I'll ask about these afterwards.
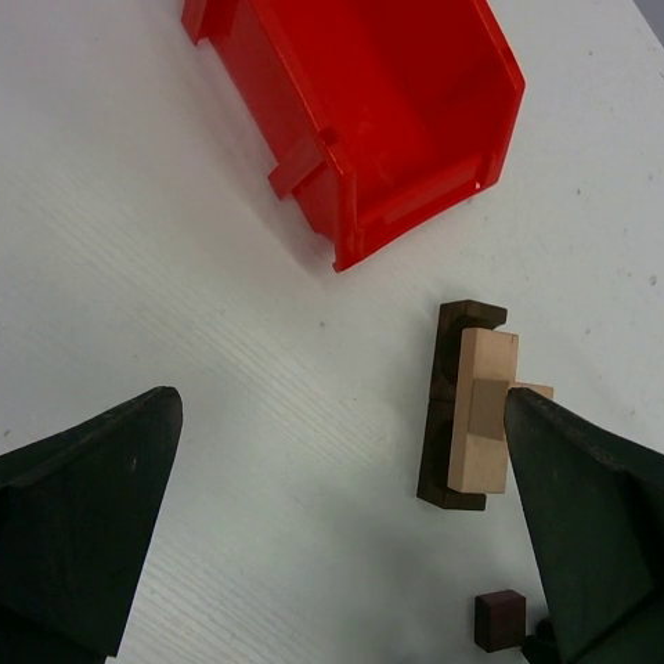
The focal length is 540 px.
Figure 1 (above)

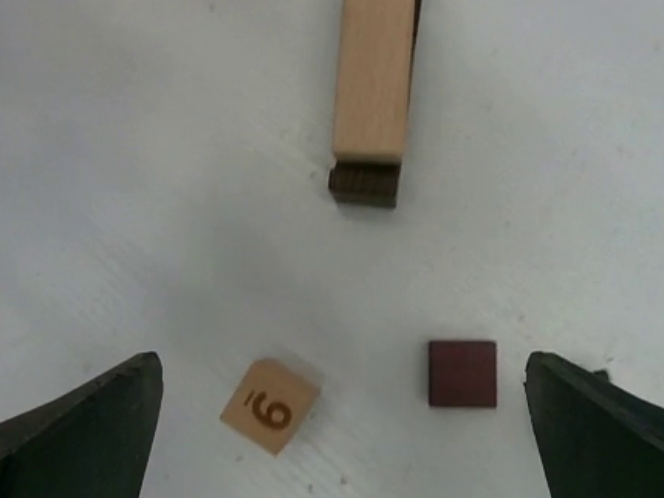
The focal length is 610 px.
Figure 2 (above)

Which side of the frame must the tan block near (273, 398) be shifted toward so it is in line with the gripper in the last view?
Right.

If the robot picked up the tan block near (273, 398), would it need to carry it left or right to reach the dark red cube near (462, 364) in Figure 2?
Right.

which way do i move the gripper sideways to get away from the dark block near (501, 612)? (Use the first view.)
Left.

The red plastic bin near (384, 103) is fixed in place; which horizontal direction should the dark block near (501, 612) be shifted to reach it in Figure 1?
Left.

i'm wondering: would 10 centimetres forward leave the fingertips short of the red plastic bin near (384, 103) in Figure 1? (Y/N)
Y.

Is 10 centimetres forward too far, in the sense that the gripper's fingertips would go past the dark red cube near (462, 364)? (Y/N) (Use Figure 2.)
Y.

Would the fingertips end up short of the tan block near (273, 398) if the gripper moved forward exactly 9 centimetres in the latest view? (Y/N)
N.

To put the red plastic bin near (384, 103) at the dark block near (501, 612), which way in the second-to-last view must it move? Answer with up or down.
Down.

